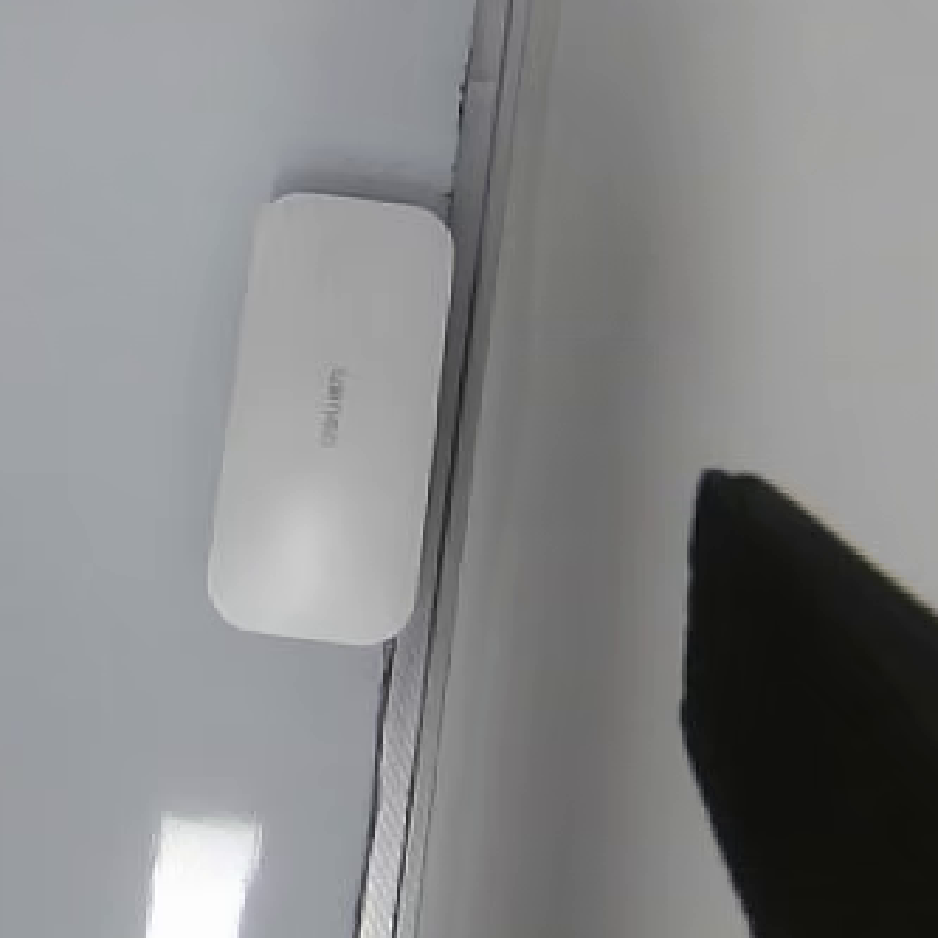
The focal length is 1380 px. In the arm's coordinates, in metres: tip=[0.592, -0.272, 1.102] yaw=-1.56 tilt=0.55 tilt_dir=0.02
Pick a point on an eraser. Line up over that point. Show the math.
Eraser: pixel (333, 415)
Spot straight below the gripper: (316, 492)
Error right in the picture ≈ 0.005 m
Error up in the picture ≈ 0.023 m
Picture right, in the arm's axes = (cos(yaw), sin(yaw)) = (cos(-1.56), sin(-1.56)) = (0.011, -1.000)
Picture up, in the arm's axes = (-sin(yaw), cos(yaw)) = (1.000, 0.011)
Move = error right × picture right + error up × picture up = 0.005 × (0.011, -1.000) + 0.023 × (1.000, 0.011) = (0.023, -0.005) m
New position = tip + move = (0.592, -0.272) + (0.023, -0.005) = (0.615, -0.277) m
Distance to move = √(0.023² + (-0.005)²) = 0.024 m
Already lined up (within 0.02 m)? 0.024 ≥ 0.02, so no
